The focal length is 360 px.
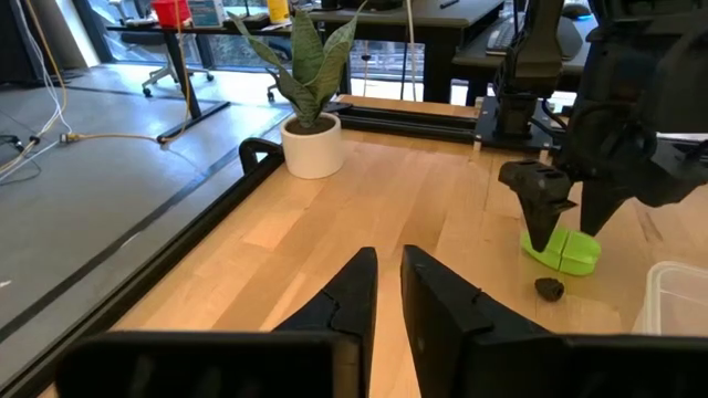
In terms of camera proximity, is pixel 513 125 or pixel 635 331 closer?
pixel 635 331

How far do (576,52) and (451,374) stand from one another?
2.973ft

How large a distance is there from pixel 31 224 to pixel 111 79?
9.142 feet

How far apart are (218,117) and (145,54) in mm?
2048

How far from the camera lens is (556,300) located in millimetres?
360

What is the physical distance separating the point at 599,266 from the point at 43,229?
2.421 m

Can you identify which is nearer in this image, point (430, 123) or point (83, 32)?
point (430, 123)

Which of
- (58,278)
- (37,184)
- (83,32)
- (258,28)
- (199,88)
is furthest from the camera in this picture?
(83,32)

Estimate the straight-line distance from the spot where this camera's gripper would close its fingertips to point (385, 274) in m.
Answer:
0.299

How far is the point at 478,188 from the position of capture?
0.528 metres

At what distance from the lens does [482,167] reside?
1.880ft

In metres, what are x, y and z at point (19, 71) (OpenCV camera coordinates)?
(-3.425, -1.336, 3.601)

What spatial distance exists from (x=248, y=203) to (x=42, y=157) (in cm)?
291.5

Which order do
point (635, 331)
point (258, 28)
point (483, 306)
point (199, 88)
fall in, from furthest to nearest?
point (199, 88), point (258, 28), point (635, 331), point (483, 306)

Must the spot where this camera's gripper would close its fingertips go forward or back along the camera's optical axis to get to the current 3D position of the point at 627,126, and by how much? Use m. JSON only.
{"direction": "forward", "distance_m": 0.190}

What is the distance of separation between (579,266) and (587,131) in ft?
0.479

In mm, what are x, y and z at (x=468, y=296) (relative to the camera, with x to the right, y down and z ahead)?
(23, 19, 72)

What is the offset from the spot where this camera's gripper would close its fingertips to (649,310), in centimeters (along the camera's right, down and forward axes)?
(20.3, 5.9, 14.8)

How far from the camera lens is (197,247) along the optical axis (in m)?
0.453

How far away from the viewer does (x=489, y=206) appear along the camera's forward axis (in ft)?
1.617

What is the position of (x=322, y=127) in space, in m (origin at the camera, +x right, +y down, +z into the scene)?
(-0.055, -0.120, 0.570)

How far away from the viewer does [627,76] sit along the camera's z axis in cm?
28.5

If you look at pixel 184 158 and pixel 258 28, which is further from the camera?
pixel 184 158

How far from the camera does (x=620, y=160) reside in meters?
0.310

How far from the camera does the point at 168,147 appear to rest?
2.593 m

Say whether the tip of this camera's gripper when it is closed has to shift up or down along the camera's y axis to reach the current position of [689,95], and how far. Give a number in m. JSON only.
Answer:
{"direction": "up", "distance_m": 0.090}

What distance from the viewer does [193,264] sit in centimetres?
42.7
